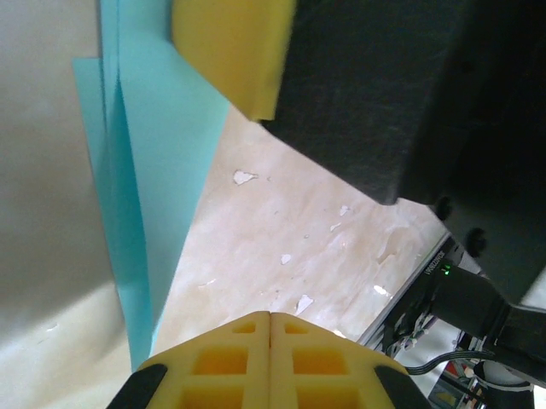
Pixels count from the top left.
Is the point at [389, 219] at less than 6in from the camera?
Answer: No
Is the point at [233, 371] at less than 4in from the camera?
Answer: Yes
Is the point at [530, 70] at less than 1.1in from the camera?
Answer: No
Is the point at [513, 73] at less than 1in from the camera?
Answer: No
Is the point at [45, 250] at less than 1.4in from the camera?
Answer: No
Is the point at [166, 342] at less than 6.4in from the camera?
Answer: Yes
